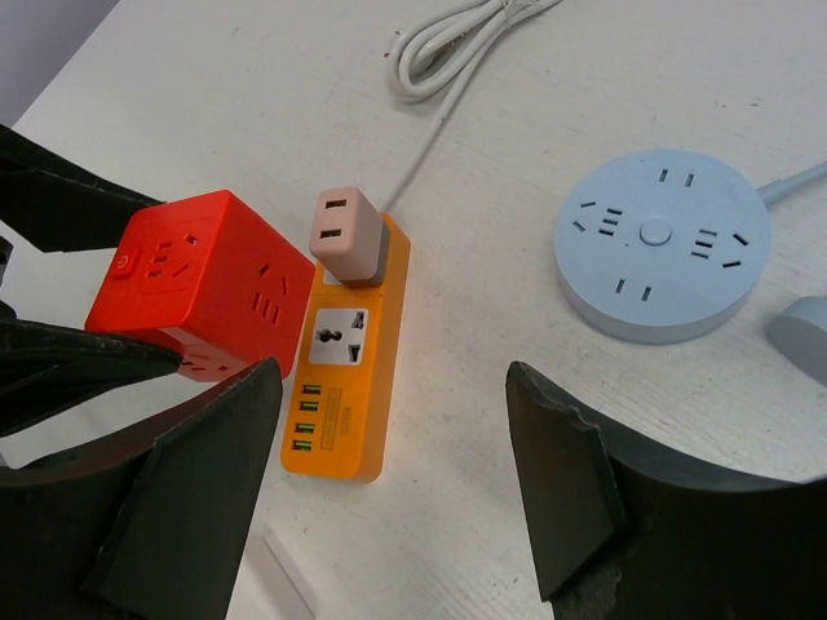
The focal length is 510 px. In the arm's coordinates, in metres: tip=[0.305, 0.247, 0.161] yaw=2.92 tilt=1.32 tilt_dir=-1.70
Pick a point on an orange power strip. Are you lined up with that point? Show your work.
Orange power strip: at (346, 375)
Where the gripper would land, going straight down: (490, 449)
Gap right in the picture ≈ -0.072 m
Gap up in the picture ≈ 0.038 m
Picture right, in the arm's axes = (cos(yaw), sin(yaw)) = (cos(2.92), sin(2.92)) = (-0.976, 0.220)
Picture up, in the arm's axes = (-sin(yaw), cos(yaw)) = (-0.220, -0.976)
Move = gap right × picture right + gap up × picture up = -0.072 × (-0.976, 0.220) + 0.038 × (-0.220, -0.976) = (0.062, -0.053) m
Goal = tip + move = (0.305, 0.247) + (0.062, -0.053) = (0.367, 0.194) m
Length of the move = √(0.062² + (-0.053)²) = 0.082 m
Lined up (within 0.02 m)? 0.082 ≥ 0.02, so no
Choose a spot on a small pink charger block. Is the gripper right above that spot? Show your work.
Small pink charger block: at (346, 233)
Where the gripper would land, going straight down: (490, 449)
Gap right in the picture ≈ -0.053 m
Gap up in the picture ≈ 0.098 m
Picture right, in the arm's axes = (cos(yaw), sin(yaw)) = (cos(2.92), sin(2.92)) = (-0.976, 0.220)
Picture up, in the arm's axes = (-sin(yaw), cos(yaw)) = (-0.220, -0.976)
Move = gap right × picture right + gap up × picture up = -0.053 × (-0.976, 0.220) + 0.098 × (-0.220, -0.976) = (0.030, -0.107) m
Goal = tip + move = (0.305, 0.247) + (0.030, -0.107) = (0.335, 0.140) m
Length of the move = √(0.030² + (-0.107)²) = 0.111 m
Lined up (within 0.02 m)? 0.111 ≥ 0.02, so no
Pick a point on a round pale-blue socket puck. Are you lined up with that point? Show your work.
Round pale-blue socket puck: at (662, 242)
Where the gripper would land, going straight down: (490, 449)
Gap right in the picture ≈ 0.097 m
Gap up in the picture ≈ 0.091 m
Picture right, in the arm's axes = (cos(yaw), sin(yaw)) = (cos(2.92), sin(2.92)) = (-0.976, 0.220)
Picture up, in the arm's axes = (-sin(yaw), cos(yaw)) = (-0.220, -0.976)
Move = gap right × picture right + gap up × picture up = 0.097 × (-0.976, 0.220) + 0.091 × (-0.220, -0.976) = (-0.115, -0.067) m
Goal = tip + move = (0.305, 0.247) + (-0.115, -0.067) = (0.190, 0.180) m
Length of the move = √((-0.115)² + (-0.067)²) = 0.133 m
Lined up (within 0.02 m)? 0.133 ≥ 0.02, so no
